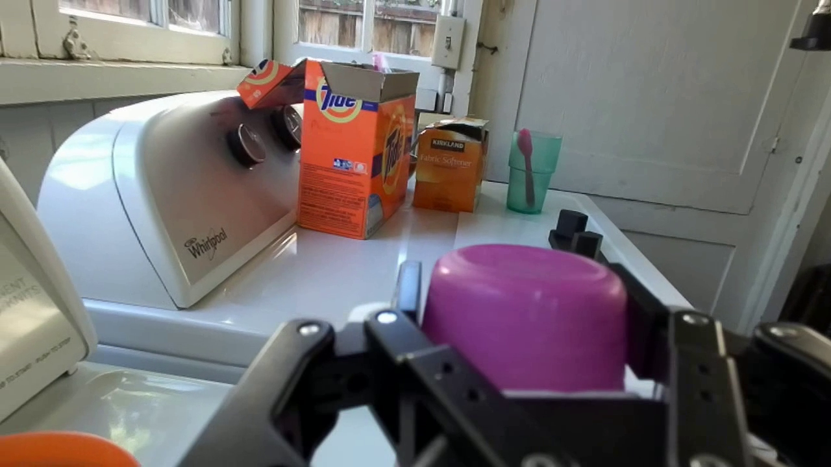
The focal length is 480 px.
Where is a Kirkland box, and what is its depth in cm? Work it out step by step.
Location: (448, 175)
Endpoints: (446, 211), (454, 120)
Span in the image = sqrt((454 - 446)^2 + (211 - 120)^2) = 91 px
Real span: about 15.1 cm
Distance = focal length * real span / span in the image = 480 * 15.1 / 91 = 79.6 cm
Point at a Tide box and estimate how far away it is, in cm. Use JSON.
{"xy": [341, 188], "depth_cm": 62.2}
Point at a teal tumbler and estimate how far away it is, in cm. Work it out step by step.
Location: (545, 155)
Endpoints: (509, 167), (551, 177)
Span in the image = sqrt((551 - 509)^2 + (177 - 167)^2) = 43 px
Real span: about 7.6 cm
Distance = focal length * real span / span in the image = 480 * 7.6 / 43 = 84.8 cm
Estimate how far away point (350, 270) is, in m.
0.542
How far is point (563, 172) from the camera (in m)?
1.257
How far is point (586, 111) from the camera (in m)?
1.203
